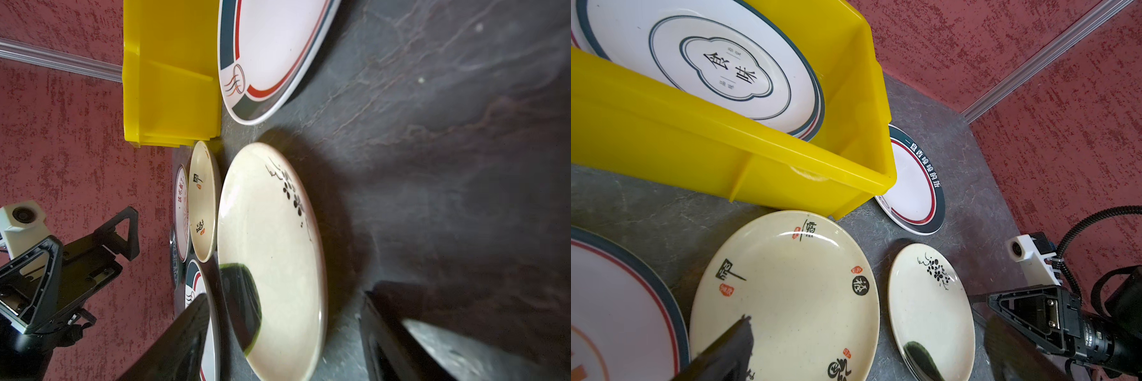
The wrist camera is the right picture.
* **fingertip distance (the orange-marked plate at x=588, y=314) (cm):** 15.2
